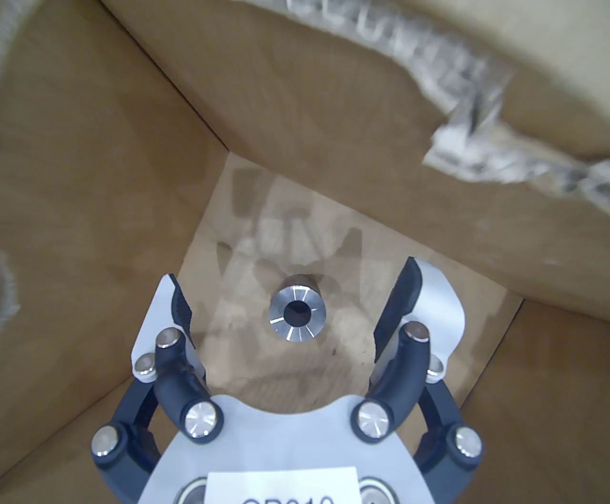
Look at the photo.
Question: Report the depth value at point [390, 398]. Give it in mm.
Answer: Maybe 69 millimeters.

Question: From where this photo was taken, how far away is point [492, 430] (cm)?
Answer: Maybe 17.5 centimeters.

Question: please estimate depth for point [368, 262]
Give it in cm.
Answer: Around 19.7 centimeters.

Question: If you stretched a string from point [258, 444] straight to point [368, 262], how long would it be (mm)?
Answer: About 158 millimeters apart.

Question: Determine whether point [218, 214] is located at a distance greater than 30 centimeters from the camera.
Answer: no

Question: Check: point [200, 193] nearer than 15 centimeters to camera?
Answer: no

